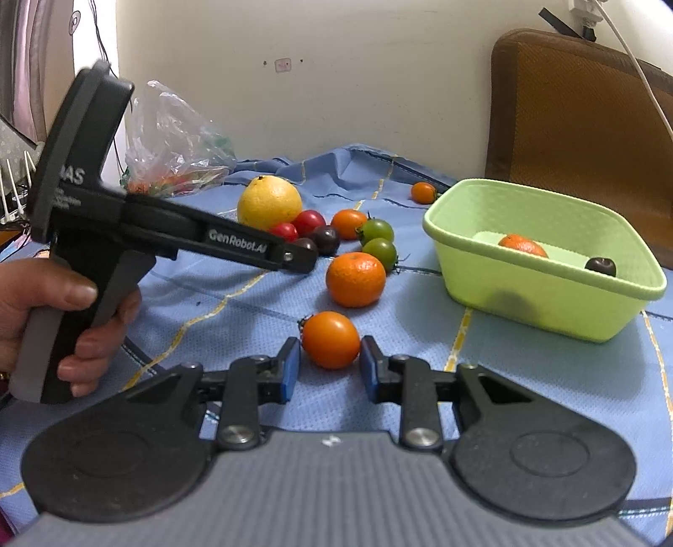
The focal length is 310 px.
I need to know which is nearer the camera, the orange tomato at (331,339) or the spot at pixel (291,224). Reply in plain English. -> The orange tomato at (331,339) sits closer.
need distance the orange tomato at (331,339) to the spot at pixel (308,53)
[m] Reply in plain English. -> roughly 0.497 meters
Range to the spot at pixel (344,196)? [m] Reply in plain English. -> Looks like 0.410 meters.
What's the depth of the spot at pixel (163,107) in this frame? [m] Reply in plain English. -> The camera is 0.441 meters from the spot at pixel (163,107).
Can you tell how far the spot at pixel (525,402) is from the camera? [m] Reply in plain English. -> The spot at pixel (525,402) sits about 0.064 meters away.
